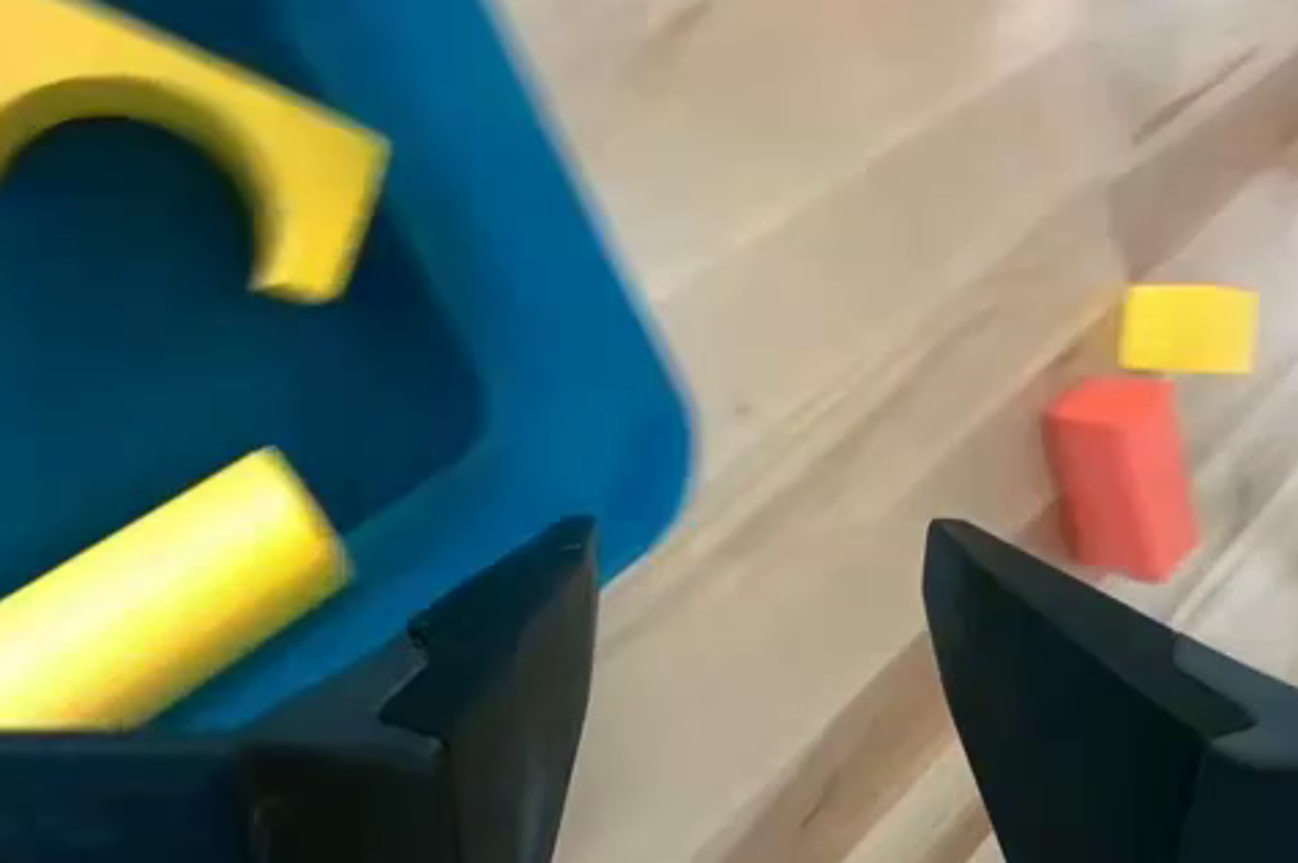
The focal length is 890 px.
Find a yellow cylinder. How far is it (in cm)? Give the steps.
Location: (121, 596)
Opposite edges: (72, 559), (162, 712)
Span in pixels = sqrt((162 - 72)^2 + (712 - 559)^2) = 178 px
True span: about 2.9 cm
Depth = focal length * true span / span in pixels = 890 * 2.9 / 178 = 14.5 cm
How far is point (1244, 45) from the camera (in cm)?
34.2
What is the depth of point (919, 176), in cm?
25.9
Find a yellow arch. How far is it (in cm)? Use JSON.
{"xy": [151, 66], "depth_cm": 13.3}
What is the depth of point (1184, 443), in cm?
34.6
